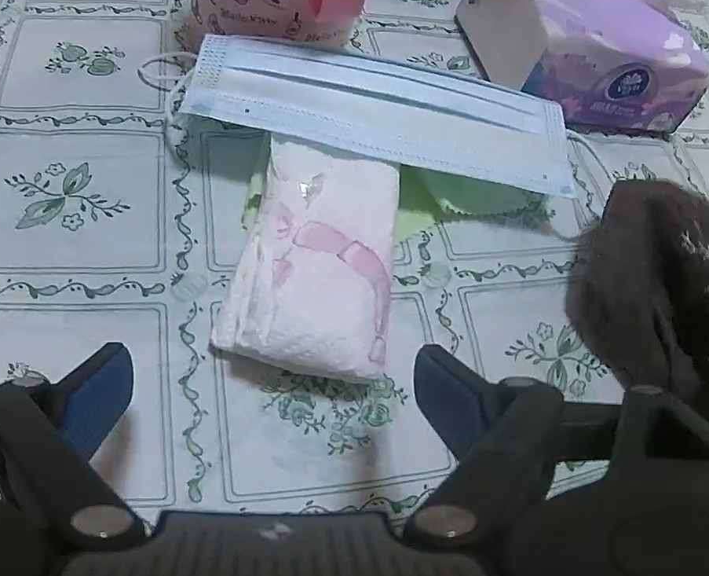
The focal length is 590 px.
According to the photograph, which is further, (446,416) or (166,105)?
(166,105)

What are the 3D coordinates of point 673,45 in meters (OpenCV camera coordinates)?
(0.192, -0.131, 0.285)

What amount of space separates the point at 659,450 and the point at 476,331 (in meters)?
0.150

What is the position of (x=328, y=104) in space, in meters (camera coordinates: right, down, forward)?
(-0.010, -0.078, 0.241)

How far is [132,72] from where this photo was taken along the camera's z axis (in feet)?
0.848

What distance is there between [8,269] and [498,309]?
200 mm

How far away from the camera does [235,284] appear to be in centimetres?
20.5

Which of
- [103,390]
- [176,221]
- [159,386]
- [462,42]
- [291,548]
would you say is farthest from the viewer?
[462,42]

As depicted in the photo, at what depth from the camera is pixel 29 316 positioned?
191mm

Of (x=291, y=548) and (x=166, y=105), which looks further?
(x=166, y=105)

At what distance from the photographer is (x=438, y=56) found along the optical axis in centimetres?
32.3

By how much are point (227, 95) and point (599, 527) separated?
0.213 m

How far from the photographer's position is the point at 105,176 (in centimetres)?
22.7

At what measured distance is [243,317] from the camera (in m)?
0.196

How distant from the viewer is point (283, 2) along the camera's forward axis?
23.7 centimetres

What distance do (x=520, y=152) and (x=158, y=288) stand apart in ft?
0.565

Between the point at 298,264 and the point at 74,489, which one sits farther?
the point at 298,264

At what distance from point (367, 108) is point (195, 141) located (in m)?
0.078

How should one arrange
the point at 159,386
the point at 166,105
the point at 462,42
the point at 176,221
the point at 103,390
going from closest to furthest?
the point at 103,390
the point at 159,386
the point at 176,221
the point at 166,105
the point at 462,42

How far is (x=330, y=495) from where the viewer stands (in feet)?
0.636

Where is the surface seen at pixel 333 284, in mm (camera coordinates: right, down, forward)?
(-7, -1, 198)

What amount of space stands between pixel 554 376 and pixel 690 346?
66 millimetres

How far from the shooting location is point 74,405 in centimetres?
10.4
